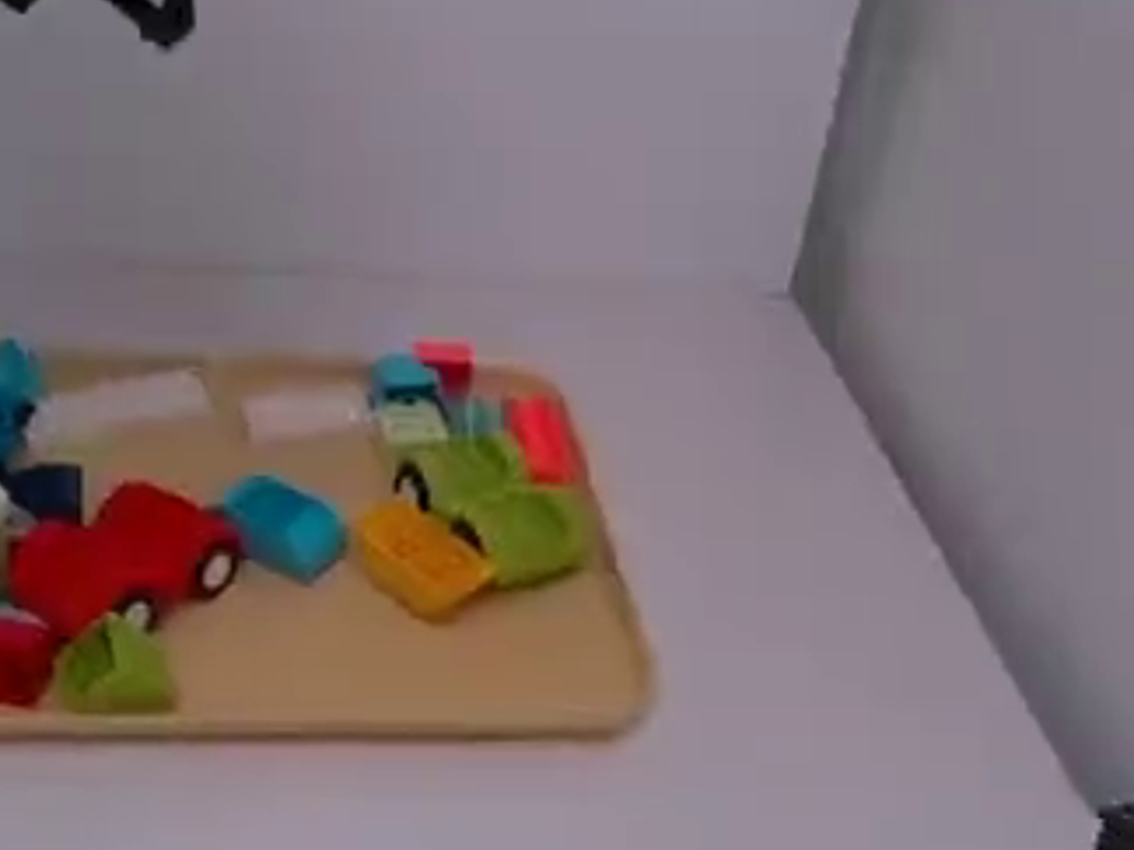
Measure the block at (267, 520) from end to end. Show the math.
Real span ≈ 5.8 cm
Edge pixels: (225, 499), (337, 556)
Span in pixels = √((337 - 225)² + (556 - 499)²) = 126 px
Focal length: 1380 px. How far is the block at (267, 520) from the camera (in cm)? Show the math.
Depth = focal length × real span / span in pixels = 1380 × 5.8 / 126 = 63.5 cm
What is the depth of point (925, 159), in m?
0.77
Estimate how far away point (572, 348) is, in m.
0.82
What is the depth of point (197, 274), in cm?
85.5
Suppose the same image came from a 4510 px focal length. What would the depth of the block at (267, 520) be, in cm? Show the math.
Depth = focal length × real span / span in pixels = 4510 × 5.8 / 126 = 207.6 cm
